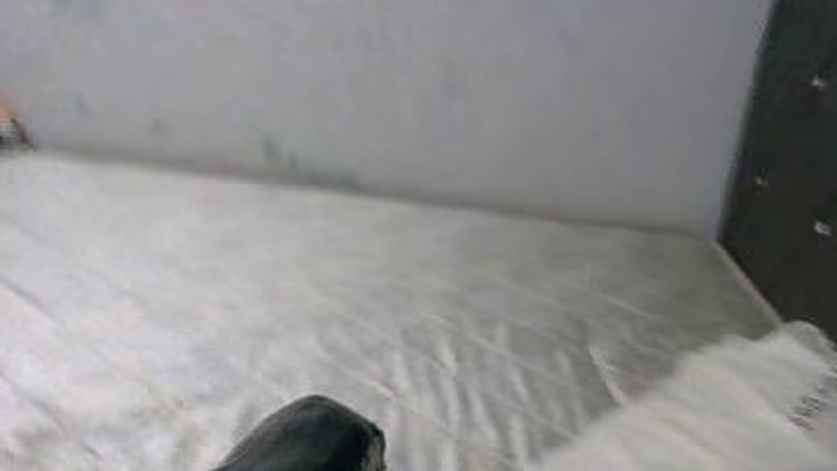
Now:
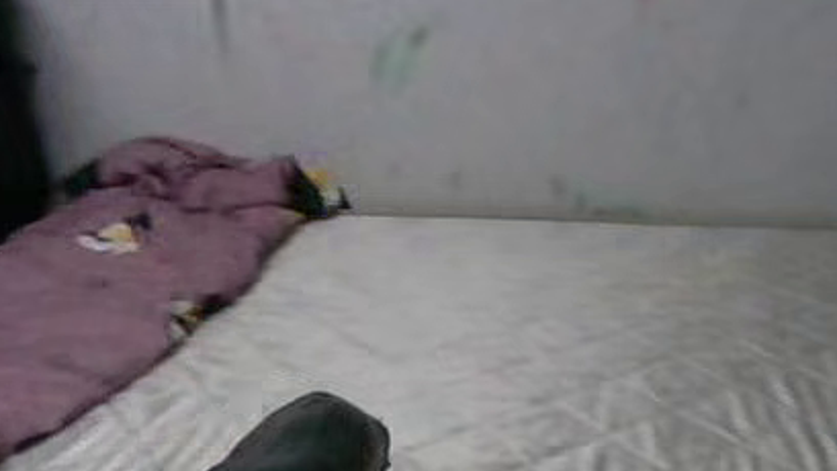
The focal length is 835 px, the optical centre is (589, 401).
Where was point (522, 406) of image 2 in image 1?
[181, 356]
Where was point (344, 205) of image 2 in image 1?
[22, 141]
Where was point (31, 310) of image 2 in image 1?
out of view
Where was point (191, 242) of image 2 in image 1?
out of view
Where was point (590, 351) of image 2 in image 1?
[268, 308]
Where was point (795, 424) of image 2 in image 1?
[450, 384]
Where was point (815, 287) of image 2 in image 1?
[505, 267]
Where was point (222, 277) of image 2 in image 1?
out of view
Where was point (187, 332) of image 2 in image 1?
out of view
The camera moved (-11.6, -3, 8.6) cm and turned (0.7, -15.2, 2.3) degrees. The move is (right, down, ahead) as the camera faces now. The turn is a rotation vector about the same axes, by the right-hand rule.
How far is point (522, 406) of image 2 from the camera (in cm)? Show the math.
Same point in image 1: (181, 356)
Lens distortion: small
Corrected for the turn = (181, 356) rotated by (-0.7, 15.2, -2.3) degrees = (428, 380)
Parallax in x = 428 - 522 = -94 px
Pixels from centre = 428 - 589 = -161 px
Depth = (focal length × move right - pixels from centre × move ahead) / parallax = (835 × (-11.6) - (-161) × 8.6) / (-94) = (-9686 - (-1384.6)) / (-94) = -8301.4 / (-94) = 88.3 cm
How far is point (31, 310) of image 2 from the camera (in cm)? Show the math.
Same point in image 1: out of view, so can't triangulate
Estimated depth ≈ 105.9 cm
